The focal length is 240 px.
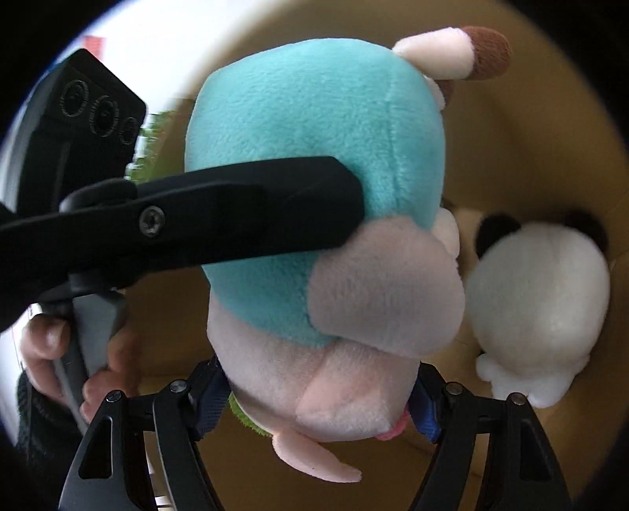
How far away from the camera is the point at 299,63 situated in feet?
0.17

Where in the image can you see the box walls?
[550, 138]
